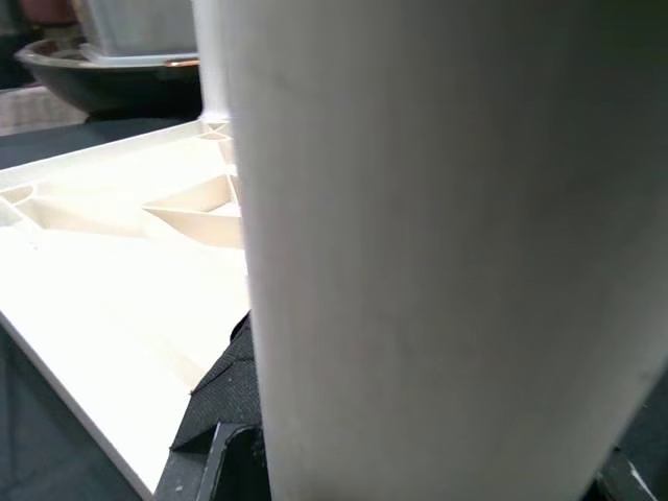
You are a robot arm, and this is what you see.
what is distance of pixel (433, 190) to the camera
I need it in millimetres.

About 43 millimetres.

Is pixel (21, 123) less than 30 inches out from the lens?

Yes.

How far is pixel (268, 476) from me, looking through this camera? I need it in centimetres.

6.7 centimetres.

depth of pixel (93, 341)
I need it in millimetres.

The camera is 186 millimetres from pixel (93, 341).

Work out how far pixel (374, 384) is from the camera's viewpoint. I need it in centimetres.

5.5 centimetres or so.

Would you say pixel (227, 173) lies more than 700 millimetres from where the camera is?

No.

